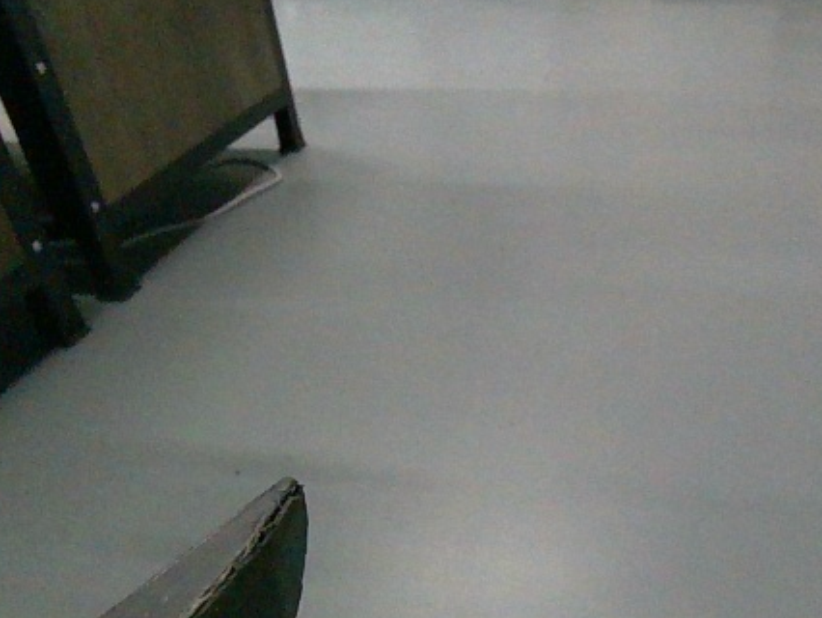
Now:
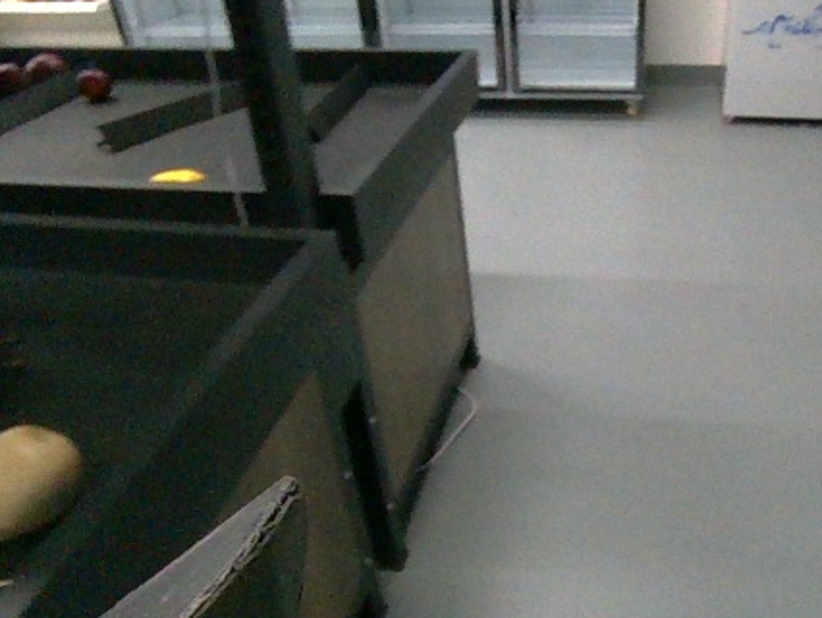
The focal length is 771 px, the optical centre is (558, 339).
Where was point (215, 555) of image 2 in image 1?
on the gripper
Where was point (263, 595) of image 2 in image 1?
on the gripper
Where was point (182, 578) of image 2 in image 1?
on the gripper
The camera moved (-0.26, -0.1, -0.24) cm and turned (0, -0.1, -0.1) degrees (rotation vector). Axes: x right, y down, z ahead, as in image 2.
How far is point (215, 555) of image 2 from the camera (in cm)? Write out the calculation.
Match in image 1: it moves with the camera, so can't triangulate
Depth ≈ 8.2 cm
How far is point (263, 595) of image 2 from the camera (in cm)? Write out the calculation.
Match in image 1: it moves with the camera, so can't triangulate
Depth ≈ 8.6 cm
